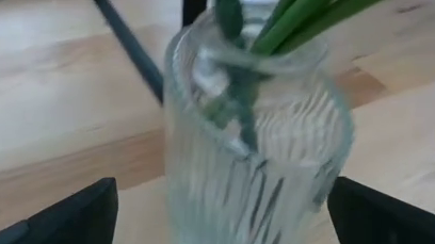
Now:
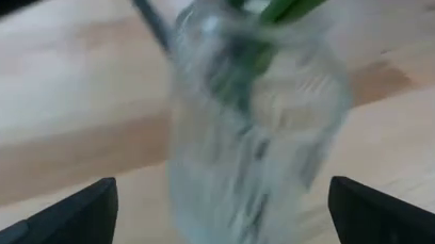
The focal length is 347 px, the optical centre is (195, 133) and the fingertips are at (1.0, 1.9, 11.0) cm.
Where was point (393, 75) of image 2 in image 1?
[368, 80]
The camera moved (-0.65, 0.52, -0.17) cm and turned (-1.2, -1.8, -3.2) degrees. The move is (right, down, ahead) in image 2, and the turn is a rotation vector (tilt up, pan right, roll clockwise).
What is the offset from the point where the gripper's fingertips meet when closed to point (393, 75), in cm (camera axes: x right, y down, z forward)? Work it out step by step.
In image 1: (368, 80)
Lens distortion: small
Corrected for the turn = (368, 80) rotated by (1.2, 1.8, 3.2) degrees = (385, 82)
Shift in x = 385 − 393 = -8 px, too small to triangulate
Depth by eye ≈ 22.2 cm
Right of the camera ≈ 12.9 cm
Down from the camera ≈ -3.8 cm
From the fingertips = (right, down, depth) − fingertips = (12.9, -3.8, 22.2) − (1.0, 1.9, 11.0) = (11.9, -5.7, 11.2) cm
Between the fingers? no
